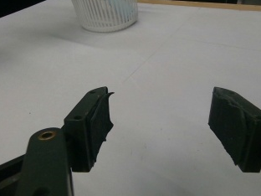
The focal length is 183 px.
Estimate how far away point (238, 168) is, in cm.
13.8
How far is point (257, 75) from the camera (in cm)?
21.3
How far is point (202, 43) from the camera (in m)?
0.279
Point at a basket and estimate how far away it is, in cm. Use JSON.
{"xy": [105, 11], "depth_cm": 31.1}
